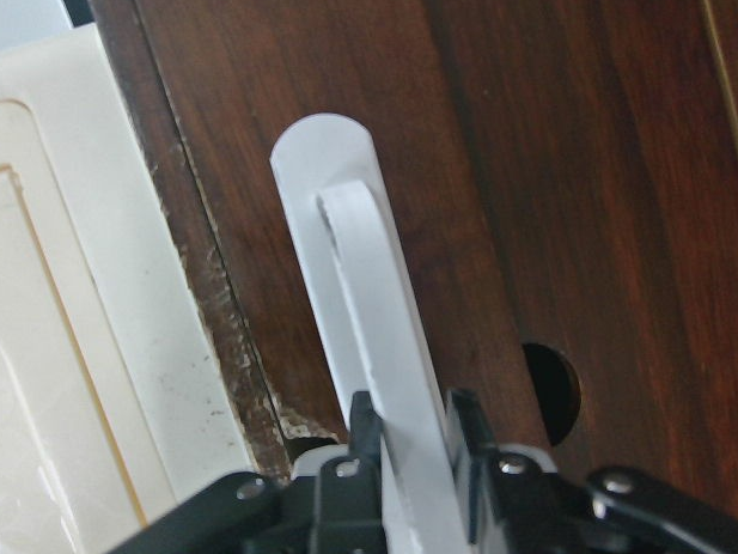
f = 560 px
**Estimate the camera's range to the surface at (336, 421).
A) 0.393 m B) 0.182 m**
B

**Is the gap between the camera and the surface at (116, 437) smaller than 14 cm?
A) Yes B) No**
B

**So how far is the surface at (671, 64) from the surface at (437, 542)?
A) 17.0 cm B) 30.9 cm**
A

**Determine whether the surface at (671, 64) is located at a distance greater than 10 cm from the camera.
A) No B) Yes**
B

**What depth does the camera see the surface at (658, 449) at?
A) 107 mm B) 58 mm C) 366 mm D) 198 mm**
D

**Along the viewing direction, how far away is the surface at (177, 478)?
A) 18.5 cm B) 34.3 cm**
A

